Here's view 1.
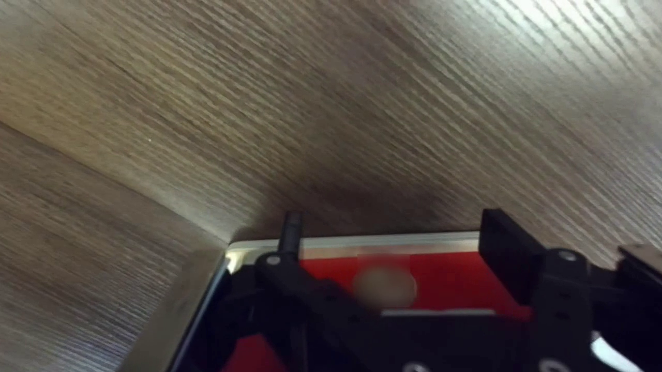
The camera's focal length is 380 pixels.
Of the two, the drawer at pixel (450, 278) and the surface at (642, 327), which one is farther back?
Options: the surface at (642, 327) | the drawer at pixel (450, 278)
the drawer at pixel (450, 278)
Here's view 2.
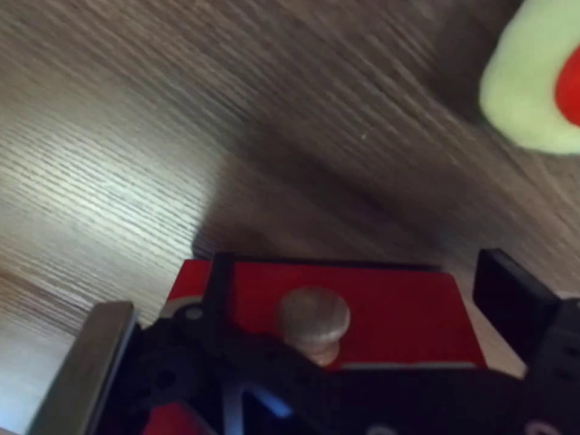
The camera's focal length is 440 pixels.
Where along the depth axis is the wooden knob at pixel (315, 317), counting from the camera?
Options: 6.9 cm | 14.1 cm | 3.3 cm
14.1 cm
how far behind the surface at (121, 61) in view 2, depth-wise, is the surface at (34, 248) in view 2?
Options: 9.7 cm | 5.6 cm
5.6 cm
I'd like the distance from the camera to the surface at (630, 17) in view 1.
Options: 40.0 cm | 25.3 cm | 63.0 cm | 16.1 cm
16.1 cm
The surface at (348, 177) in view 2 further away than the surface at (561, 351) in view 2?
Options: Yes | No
Yes
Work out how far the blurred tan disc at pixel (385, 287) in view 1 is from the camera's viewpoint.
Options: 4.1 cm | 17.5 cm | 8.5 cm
17.5 cm
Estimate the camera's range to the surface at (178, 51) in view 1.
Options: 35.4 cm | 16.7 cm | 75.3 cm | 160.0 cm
16.7 cm
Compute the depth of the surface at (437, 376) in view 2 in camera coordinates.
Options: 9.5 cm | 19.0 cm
9.5 cm
